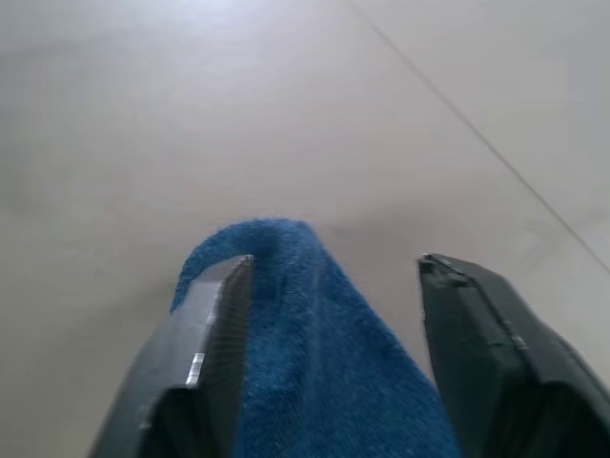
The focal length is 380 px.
Input: camera to the sock near (x=315, y=363) distance pls
A: 53 millimetres B: 240 millimetres C: 511 millimetres D: 113 millimetres
Output: D
Input: how far away is the point at (x=576, y=244) from the camera in this shot
A: 120 millimetres B: 192 millimetres C: 47 millimetres D: 75 millimetres
Output: B
Input: Based on this photo, what's the distance between the point at (x=576, y=244) and the sock near (x=315, y=363)?
A: 93 millimetres B: 280 millimetres C: 486 millimetres D: 162 millimetres
Output: D
